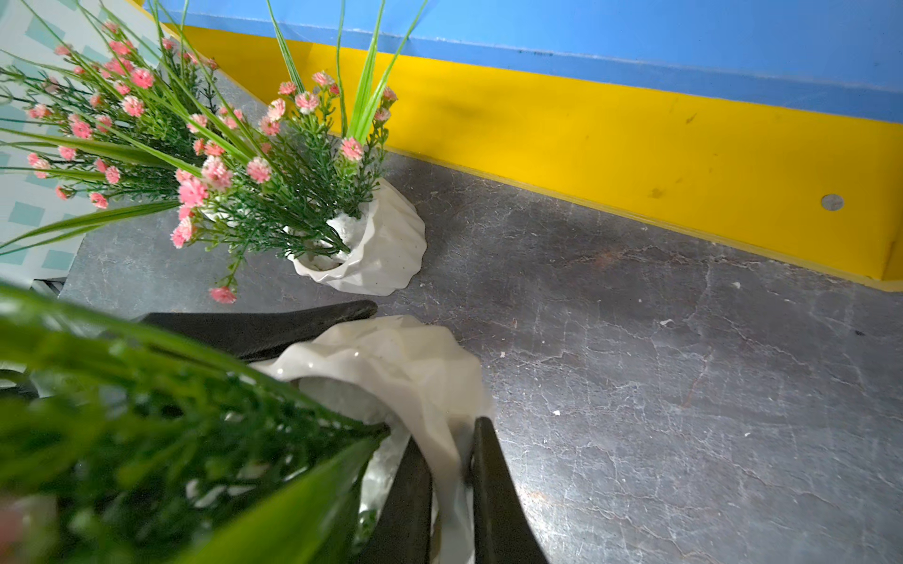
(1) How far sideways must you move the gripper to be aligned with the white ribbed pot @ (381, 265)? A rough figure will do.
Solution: Laterally, the white ribbed pot @ (381, 265) lies away from the gripper tips by 5 cm left.
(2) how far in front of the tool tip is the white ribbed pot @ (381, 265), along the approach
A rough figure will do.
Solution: The forward offset of the white ribbed pot @ (381, 265) from the gripper's fingertips along the gripper's axis is 15 cm.
